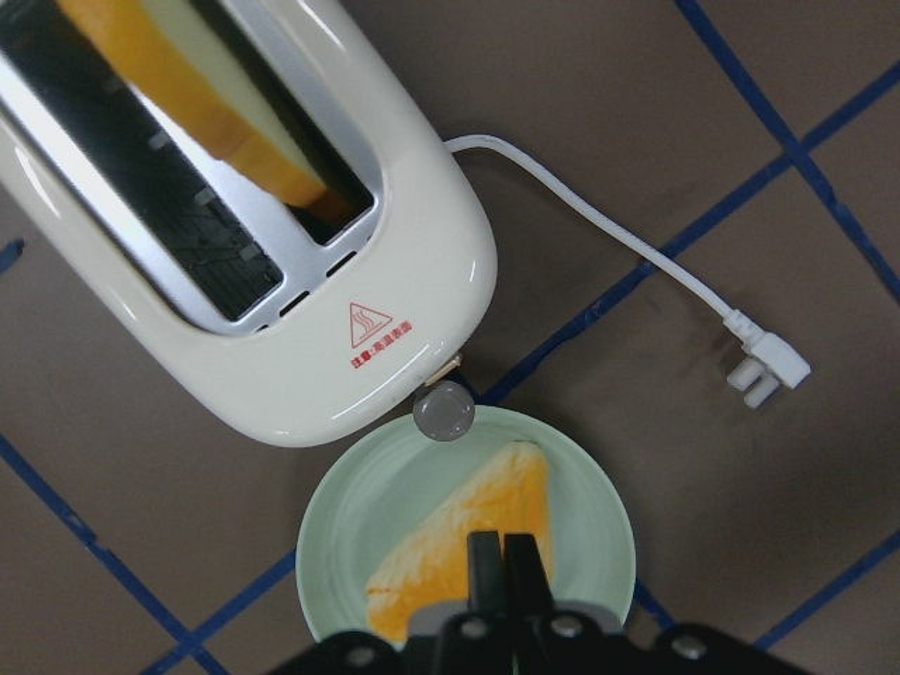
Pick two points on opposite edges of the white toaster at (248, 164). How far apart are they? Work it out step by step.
True span ≈ 12.8 cm
Opposite edges: (100, 298), (375, 50)
Span in the image = √((375 - 100)² + (298 - 50)²) = 370 px
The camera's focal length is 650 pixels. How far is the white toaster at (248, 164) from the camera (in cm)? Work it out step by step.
Distance = focal length × true span / span in the image = 650 × 12.8 / 370 = 22.5 cm
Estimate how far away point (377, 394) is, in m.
0.232
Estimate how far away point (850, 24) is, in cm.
36.7
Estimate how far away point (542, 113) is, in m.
0.372
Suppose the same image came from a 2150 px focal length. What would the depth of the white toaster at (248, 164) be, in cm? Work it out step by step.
Distance = focal length × true span / span in the image = 2150 × 12.8 / 370 = 74.4 cm
